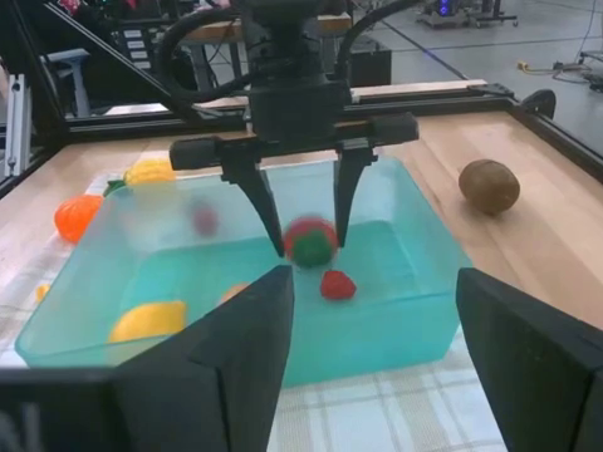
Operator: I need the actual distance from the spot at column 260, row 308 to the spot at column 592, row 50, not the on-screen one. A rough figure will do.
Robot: About 493cm
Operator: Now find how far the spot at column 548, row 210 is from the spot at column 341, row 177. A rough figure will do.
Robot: About 24cm
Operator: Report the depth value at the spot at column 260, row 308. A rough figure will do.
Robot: About 8cm
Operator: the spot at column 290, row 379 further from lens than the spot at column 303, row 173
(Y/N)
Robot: N
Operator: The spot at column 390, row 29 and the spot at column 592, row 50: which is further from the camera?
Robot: The spot at column 390, row 29
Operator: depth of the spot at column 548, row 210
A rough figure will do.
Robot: About 40cm
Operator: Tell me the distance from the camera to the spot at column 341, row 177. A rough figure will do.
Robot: About 31cm
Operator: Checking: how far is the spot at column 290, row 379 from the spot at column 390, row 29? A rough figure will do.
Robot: About 583cm
